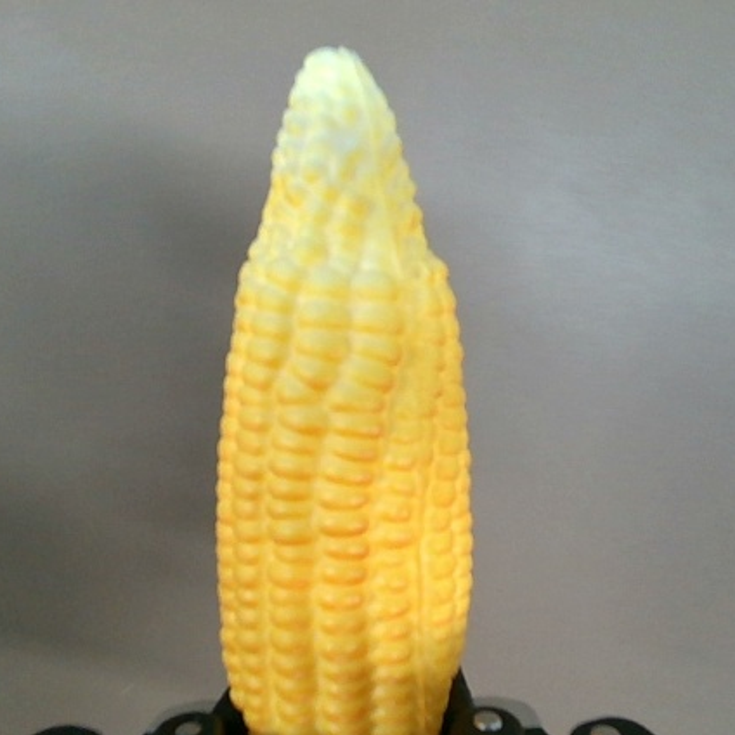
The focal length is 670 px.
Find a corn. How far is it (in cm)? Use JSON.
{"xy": [345, 458], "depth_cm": 11.1}
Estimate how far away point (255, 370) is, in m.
0.112
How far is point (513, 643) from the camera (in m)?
0.363
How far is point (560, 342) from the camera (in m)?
0.317
